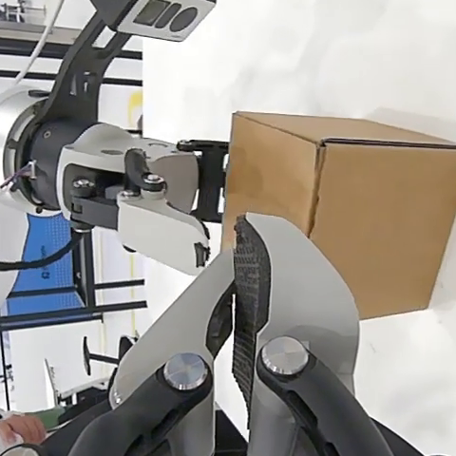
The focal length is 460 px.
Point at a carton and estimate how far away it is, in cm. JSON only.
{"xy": [366, 217], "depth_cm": 18.7}
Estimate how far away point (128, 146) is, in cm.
24.9
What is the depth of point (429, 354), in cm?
22.7
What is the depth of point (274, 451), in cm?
8.6
